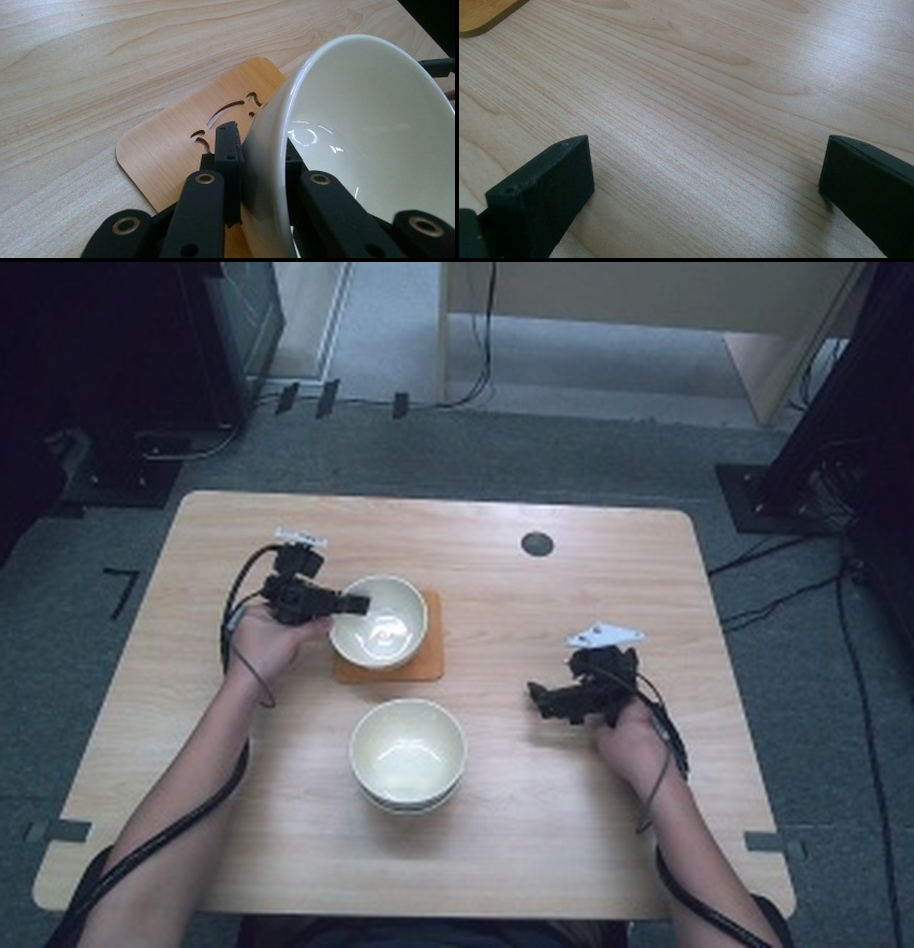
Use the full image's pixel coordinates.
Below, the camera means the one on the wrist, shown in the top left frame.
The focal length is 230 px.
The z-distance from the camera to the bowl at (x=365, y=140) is 178 millimetres.
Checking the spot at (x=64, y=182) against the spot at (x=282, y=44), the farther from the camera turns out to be the spot at (x=282, y=44).
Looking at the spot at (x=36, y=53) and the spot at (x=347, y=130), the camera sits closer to the spot at (x=36, y=53).
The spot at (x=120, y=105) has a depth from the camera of 130 millimetres.
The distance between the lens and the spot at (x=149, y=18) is 165 millimetres.
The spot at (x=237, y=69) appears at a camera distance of 175 millimetres.
